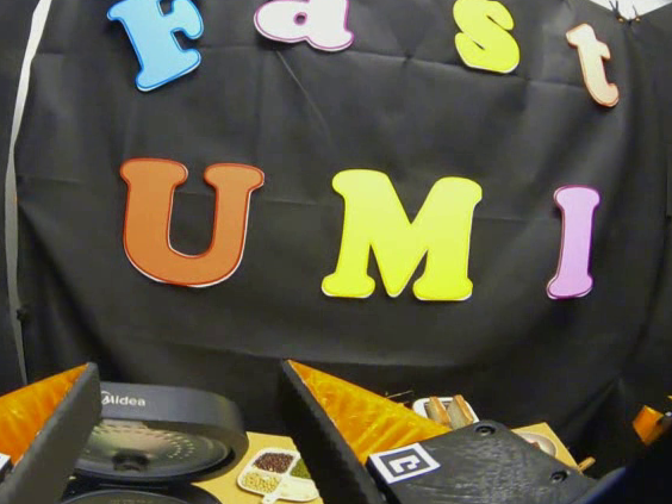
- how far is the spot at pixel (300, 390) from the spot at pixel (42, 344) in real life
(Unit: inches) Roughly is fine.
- 37 in
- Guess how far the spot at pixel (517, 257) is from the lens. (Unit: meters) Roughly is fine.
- 0.80 m
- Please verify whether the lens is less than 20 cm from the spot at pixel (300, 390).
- yes
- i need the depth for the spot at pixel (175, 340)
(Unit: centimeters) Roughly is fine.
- 74 cm
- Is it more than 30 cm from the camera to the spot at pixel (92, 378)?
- no
